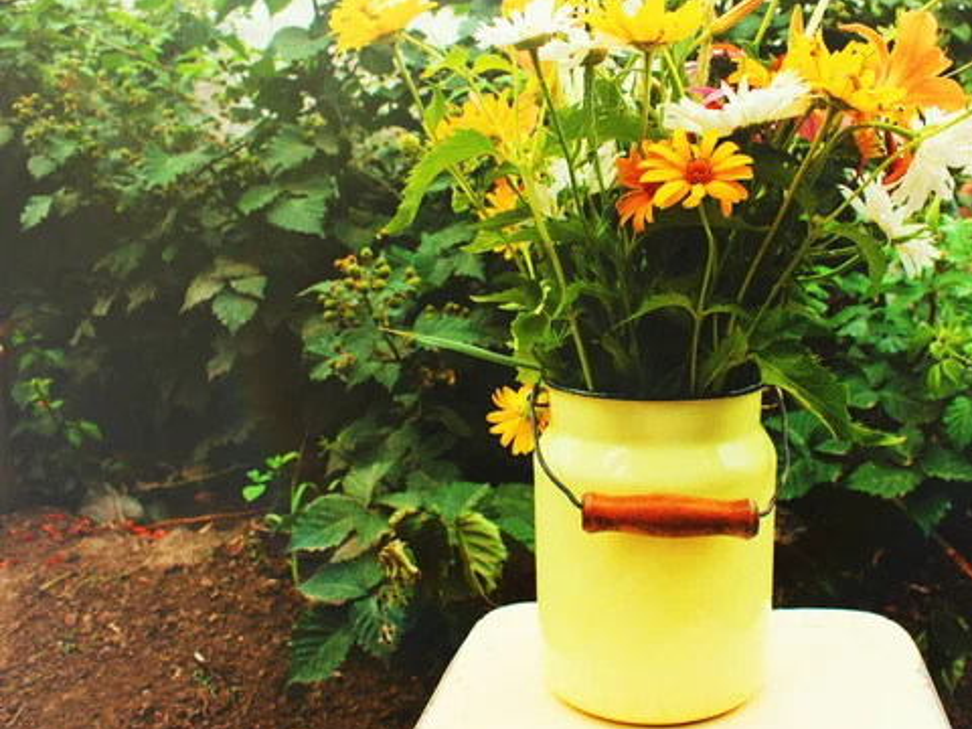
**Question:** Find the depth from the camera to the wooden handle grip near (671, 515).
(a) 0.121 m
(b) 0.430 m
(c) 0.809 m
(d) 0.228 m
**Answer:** c

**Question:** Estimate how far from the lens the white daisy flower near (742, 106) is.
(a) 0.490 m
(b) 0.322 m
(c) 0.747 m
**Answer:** c

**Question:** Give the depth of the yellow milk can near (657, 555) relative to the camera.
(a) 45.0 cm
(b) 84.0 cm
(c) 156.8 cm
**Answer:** b

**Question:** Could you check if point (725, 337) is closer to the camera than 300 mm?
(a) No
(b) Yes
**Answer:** a

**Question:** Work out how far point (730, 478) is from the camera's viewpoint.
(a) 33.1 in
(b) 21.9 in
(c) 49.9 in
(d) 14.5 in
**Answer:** a

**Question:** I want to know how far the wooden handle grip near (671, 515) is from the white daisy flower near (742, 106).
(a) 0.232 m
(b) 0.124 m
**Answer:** a

